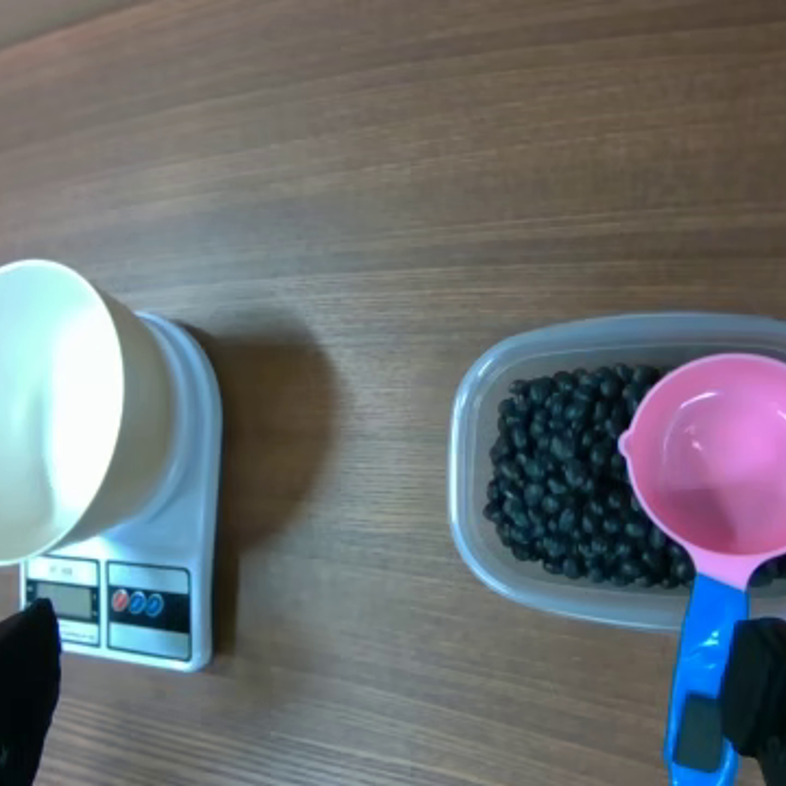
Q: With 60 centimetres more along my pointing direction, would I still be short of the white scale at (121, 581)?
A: no
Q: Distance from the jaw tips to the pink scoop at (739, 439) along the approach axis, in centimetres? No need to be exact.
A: The remaining forward travel before the fingers are even with the pink scoop at (739, 439) is 16 centimetres.
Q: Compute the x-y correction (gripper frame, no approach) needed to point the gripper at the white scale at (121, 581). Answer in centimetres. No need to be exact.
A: Aligning the claw with the white scale at (121, 581) in the gripper's frame takes 18 centimetres to the left and 22 centimetres down.
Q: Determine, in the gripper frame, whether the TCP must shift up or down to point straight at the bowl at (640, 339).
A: For pointing at the bowl at (640, 339), the required vertical shift in the gripper's frame is down.
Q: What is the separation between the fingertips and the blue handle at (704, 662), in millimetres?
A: The blue handle at (704, 662) lies roughly 198 millimetres from the fingertips.
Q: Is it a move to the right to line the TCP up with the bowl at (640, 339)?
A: yes
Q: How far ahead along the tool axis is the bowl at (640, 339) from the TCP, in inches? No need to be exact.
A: The fingertips would draw even with the bowl at (640, 339) after a forward move of 8 inches.
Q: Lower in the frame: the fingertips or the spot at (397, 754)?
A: In the frame, the spot at (397, 754) appears lower than the fingertips.
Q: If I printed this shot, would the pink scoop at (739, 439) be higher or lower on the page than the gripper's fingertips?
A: In the shot, the pink scoop at (739, 439) appears higher than the gripper's fingertips.
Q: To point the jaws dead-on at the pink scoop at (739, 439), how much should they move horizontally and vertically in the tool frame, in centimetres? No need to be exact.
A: Aligning the claw with the pink scoop at (739, 439) in the gripper's frame takes 12 centimetres to the right and 5 centimetres down.
